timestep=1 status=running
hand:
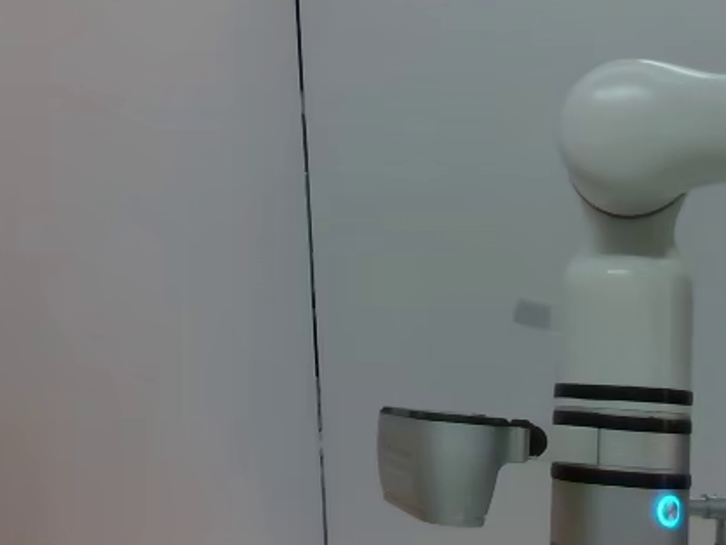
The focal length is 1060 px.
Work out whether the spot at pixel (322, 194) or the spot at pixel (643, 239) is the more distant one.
spot at pixel (322, 194)

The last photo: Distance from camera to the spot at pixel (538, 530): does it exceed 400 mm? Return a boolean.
true

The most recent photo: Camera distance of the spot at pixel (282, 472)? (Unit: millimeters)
893

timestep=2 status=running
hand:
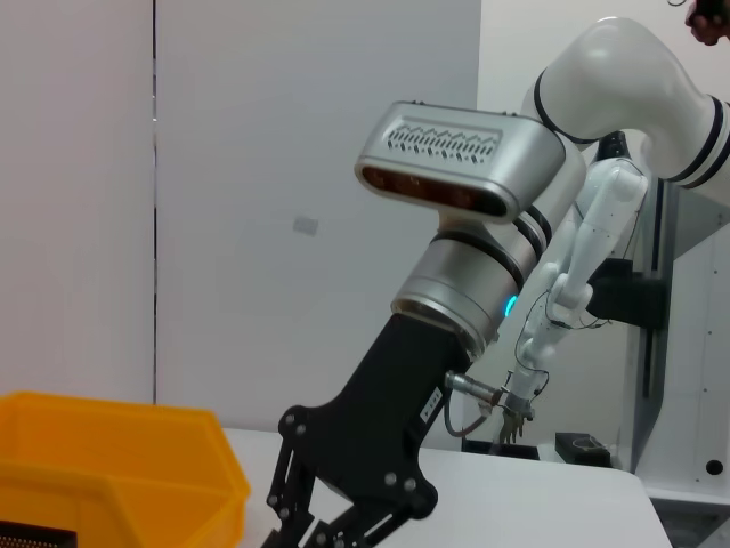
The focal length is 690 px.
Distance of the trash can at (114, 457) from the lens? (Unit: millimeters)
579

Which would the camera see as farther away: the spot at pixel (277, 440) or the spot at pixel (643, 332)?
spot at pixel (643, 332)

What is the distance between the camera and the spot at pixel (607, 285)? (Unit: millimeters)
1985

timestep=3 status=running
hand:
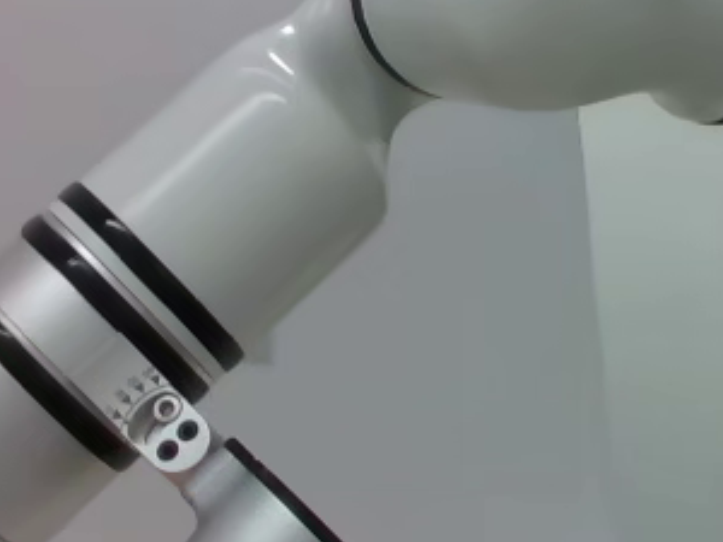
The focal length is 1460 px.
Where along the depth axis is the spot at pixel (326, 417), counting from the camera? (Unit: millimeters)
840

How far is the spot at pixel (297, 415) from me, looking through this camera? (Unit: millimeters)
843

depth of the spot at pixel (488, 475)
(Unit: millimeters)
823

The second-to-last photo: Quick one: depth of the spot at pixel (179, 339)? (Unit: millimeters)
908

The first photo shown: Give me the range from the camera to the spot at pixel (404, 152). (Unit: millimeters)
915

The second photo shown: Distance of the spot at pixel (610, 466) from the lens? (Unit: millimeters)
2094

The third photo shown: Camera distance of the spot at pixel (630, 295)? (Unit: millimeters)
2532

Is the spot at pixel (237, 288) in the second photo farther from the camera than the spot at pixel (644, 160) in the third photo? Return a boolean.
false

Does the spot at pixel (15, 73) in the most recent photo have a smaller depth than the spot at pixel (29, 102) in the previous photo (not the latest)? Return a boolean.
false

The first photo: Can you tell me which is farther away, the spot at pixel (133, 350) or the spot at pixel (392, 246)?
spot at pixel (392, 246)

